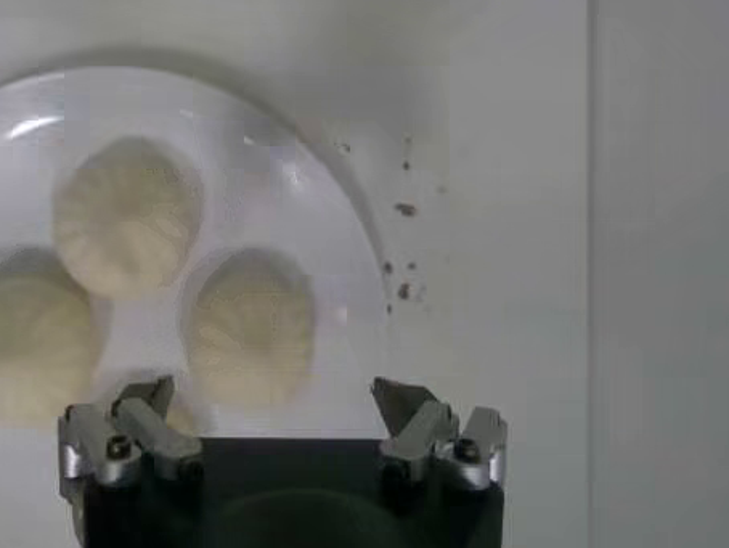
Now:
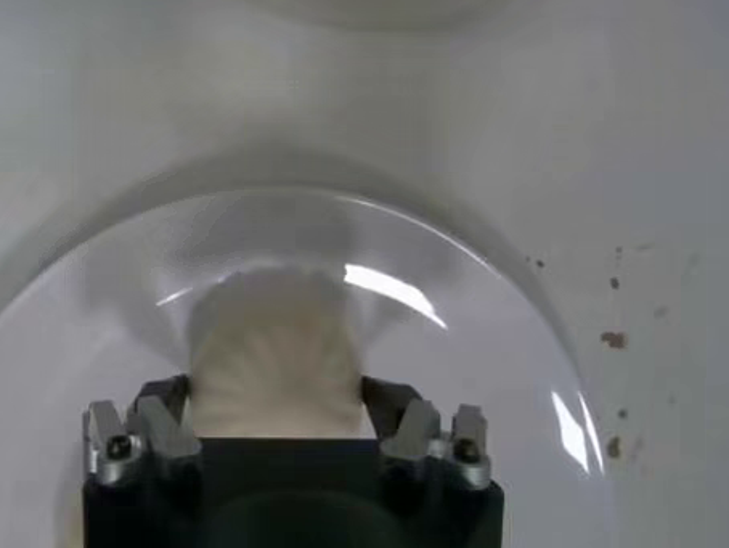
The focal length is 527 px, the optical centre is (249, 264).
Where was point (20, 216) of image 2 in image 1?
out of view
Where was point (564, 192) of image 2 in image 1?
[365, 92]
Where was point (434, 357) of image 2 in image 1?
[256, 212]
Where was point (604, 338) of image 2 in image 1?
[397, 207]
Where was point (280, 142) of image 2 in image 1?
[135, 42]
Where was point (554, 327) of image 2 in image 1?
[358, 197]
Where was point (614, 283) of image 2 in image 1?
[405, 165]
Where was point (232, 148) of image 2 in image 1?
[96, 46]
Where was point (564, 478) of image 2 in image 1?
[355, 305]
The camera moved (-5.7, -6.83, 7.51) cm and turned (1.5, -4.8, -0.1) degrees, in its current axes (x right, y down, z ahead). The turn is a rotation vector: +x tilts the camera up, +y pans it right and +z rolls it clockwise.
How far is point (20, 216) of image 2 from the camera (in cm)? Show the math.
In image 1: out of view, so can't triangulate
Depth ≈ 23.9 cm
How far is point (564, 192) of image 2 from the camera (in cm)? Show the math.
In image 1: (365, 92)
Lens distortion: small
With the camera's turn undone = (365, 92) rotated by (-1.5, 4.8, 0.1) degrees = (411, 104)
Disparity in x = 411 - 564 = -153 px
Pixels from centre = 411 - 249 = 162 px
Depth = (focal length × move right - pixels from centre × move ahead) / disparity = (527 × (-5.7) - 162 × 7.51) / (-153) = (-3003.9 - 1216.62) / (-153) = -4220.52 / (-153) = 27.6 cm
